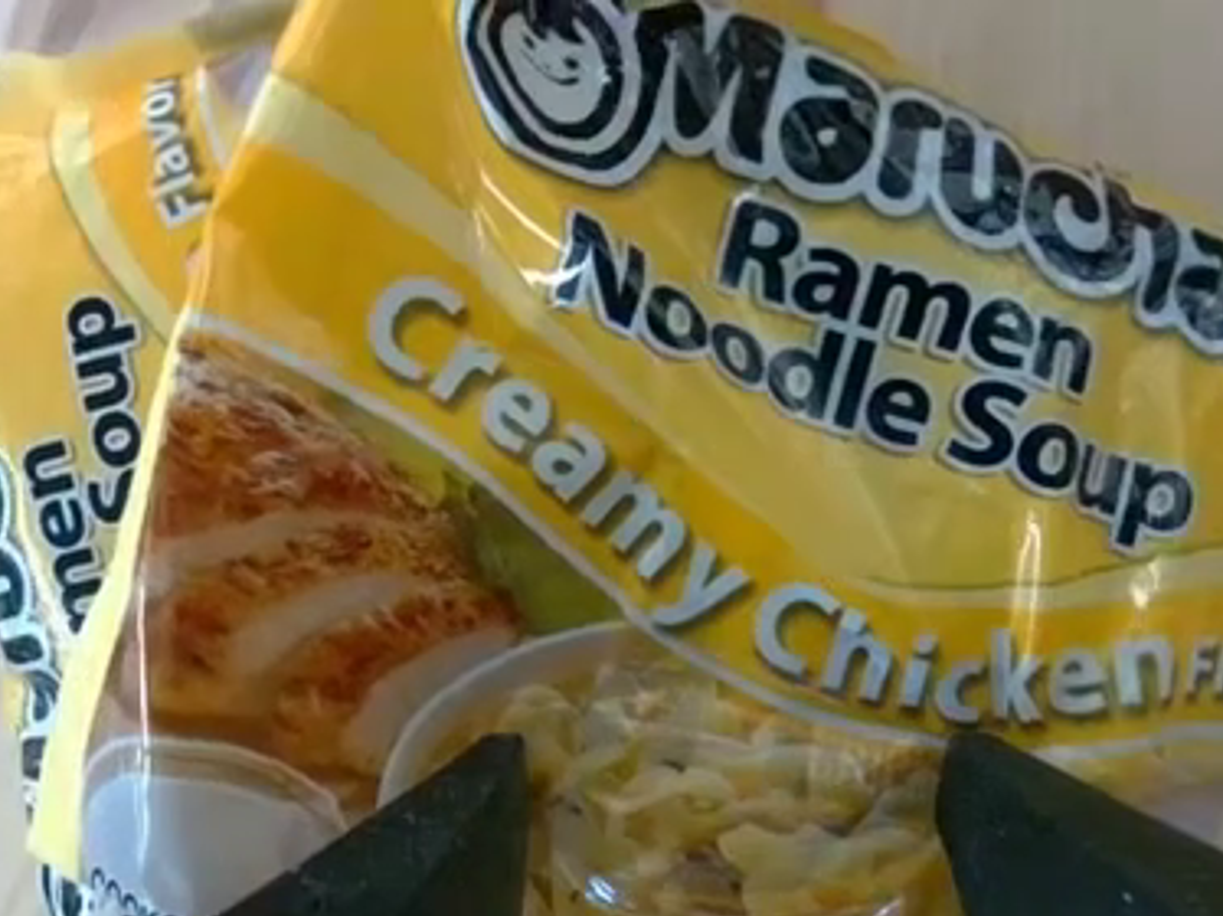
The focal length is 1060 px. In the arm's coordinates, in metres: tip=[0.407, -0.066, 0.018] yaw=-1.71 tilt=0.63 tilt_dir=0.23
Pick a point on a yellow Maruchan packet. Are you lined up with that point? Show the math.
Yellow Maruchan packet: at (757, 440)
Going straight down, the gripper lands at: (745, 783)
Error right in the picture: about 0.007 m
Error up in the picture: about 0.025 m
Picture right, in the arm's axes = (cos(yaw), sin(yaw)) = (cos(-1.71), sin(-1.71)) = (-0.139, -0.990)
Picture up, in the arm's axes = (-sin(yaw), cos(yaw)) = (0.990, -0.139)
Move = error right * picture right + error up * picture up = 0.007 * (-0.139, -0.990) + 0.025 * (0.990, -0.139) = (0.024, -0.010) m
Target = tip + move = (0.407, -0.066) + (0.024, -0.010) = (0.431, -0.076) m
Length of the move = sqrt(0.024^2 + (-0.010)^2) = 0.026 m
Lined up (within 0.02 m)? 0.026 >= 0.02, so no
